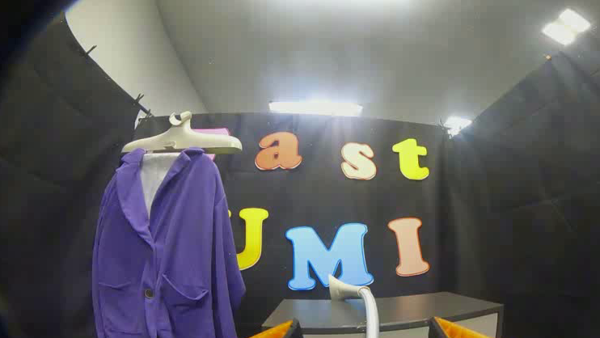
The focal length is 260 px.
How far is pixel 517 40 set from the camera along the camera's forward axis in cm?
158.5

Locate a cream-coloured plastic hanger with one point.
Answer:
[183, 141]

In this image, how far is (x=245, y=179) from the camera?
1232 millimetres

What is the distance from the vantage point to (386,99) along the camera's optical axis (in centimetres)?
302.4

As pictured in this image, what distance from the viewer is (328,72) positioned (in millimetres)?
2757

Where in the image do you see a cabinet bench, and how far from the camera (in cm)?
(438, 309), 44.7 cm

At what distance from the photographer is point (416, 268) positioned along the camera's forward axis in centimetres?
99.1

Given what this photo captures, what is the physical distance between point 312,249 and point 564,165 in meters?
1.021

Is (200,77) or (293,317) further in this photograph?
(200,77)

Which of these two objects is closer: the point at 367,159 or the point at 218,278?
the point at 218,278

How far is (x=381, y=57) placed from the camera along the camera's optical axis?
2404mm

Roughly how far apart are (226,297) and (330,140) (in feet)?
3.460

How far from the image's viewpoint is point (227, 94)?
10.810 feet

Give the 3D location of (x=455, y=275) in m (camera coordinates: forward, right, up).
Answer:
(0.897, 0.650, -0.512)

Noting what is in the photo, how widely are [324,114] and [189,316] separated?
130.7 centimetres

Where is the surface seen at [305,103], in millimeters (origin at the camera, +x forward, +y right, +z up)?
(3309, 33, 964)

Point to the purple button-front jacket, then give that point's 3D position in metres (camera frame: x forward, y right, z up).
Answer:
(163, 264), at (0.469, -0.298, -0.206)

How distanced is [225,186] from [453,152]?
1174 millimetres

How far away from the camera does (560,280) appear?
417 millimetres

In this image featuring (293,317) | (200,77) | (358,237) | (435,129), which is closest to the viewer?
(293,317)
